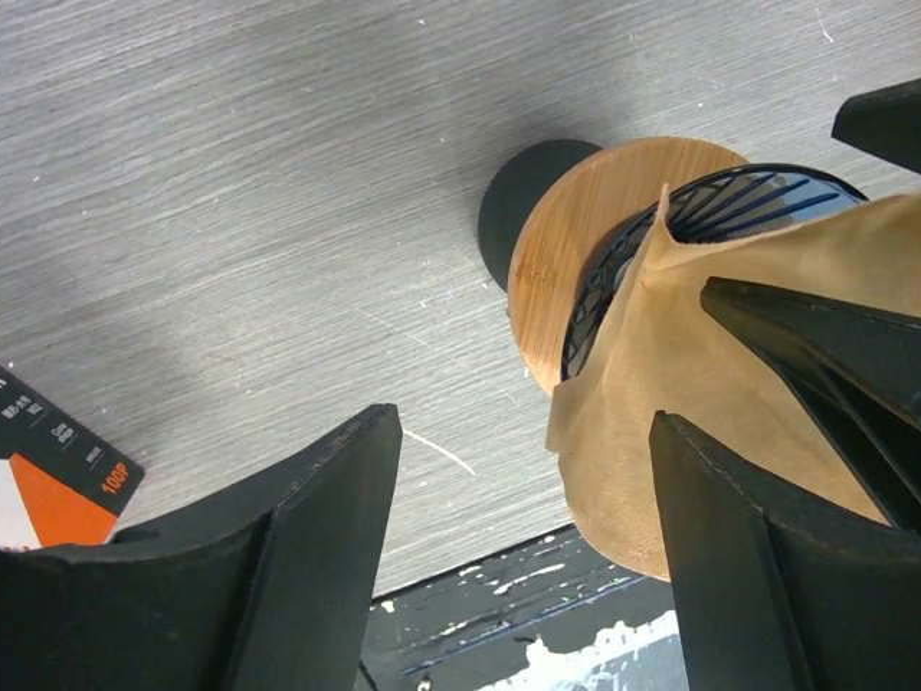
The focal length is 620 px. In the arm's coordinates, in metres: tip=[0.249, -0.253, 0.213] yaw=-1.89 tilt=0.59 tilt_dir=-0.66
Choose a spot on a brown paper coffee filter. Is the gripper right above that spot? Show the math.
Brown paper coffee filter: pixel (897, 255)
Going straight down, the gripper lands at: (443, 270)
Gap right in the picture ≈ 0.083 m
Gap up in the picture ≈ 0.040 m
Picture right, in the arm's axes = (cos(yaw), sin(yaw)) = (cos(-1.89), sin(-1.89)) = (-0.314, -0.949)
Picture up, in the arm's axes = (-sin(yaw), cos(yaw)) = (0.949, -0.314)
Move = gap right × picture right + gap up × picture up = 0.083 × (-0.314, -0.949) + 0.040 × (0.949, -0.314) = (0.012, -0.091) m
Goal = tip + move = (0.249, -0.253) + (0.012, -0.091) = (0.261, -0.344) m
Length of the move = √(0.012² + (-0.091)²) = 0.092 m
Lined up (within 0.02 m)? 0.092 ≥ 0.02, so no
